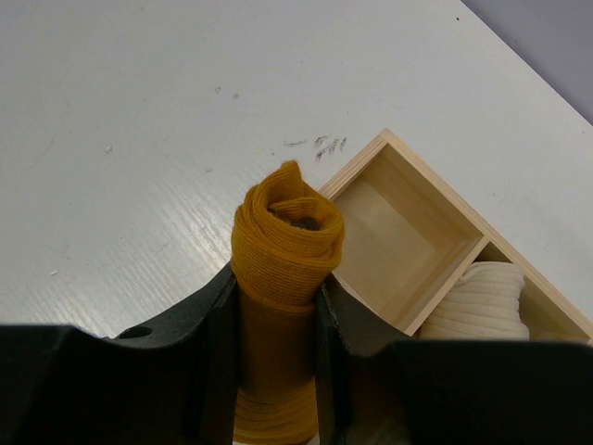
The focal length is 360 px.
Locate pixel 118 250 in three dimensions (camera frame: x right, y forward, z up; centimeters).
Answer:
(-10.7, 21.9, -1.6)

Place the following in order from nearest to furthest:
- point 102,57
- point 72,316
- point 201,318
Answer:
point 201,318
point 72,316
point 102,57

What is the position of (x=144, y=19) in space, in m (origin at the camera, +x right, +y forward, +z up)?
(-0.108, 0.256, 0.147)

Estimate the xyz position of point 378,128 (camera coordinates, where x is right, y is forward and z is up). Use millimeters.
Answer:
(59, 258, 69)

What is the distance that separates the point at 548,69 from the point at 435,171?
138mm

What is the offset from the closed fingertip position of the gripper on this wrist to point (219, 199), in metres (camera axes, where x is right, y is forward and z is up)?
(-0.043, 0.084, 0.034)

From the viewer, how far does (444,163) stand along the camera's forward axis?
0.26 meters

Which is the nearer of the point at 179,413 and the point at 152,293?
the point at 179,413

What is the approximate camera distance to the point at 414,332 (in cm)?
18.2

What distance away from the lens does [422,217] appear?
9.02 inches

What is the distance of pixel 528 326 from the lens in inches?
8.15

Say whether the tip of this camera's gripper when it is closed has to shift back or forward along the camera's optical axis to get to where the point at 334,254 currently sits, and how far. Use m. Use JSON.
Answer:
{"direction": "back", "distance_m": 0.030}

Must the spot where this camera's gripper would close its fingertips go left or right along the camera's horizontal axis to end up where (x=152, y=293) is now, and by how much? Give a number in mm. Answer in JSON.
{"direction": "left", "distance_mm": 79}

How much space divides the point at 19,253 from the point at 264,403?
18.0 cm

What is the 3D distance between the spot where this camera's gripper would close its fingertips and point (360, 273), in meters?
0.10

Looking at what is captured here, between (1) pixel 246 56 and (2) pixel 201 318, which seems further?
(1) pixel 246 56

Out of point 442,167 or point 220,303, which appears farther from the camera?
point 442,167

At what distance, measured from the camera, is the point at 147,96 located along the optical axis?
243mm

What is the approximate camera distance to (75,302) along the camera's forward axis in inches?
8.24

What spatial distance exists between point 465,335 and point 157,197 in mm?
193

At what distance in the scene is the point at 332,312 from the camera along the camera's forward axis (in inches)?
3.58

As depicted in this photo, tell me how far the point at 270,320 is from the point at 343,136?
173 mm

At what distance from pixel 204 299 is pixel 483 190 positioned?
9.04 inches

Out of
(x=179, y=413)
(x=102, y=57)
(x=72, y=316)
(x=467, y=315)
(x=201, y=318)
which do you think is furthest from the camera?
(x=102, y=57)

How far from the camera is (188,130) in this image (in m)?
0.24

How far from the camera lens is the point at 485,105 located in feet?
0.90

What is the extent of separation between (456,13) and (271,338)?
0.31m
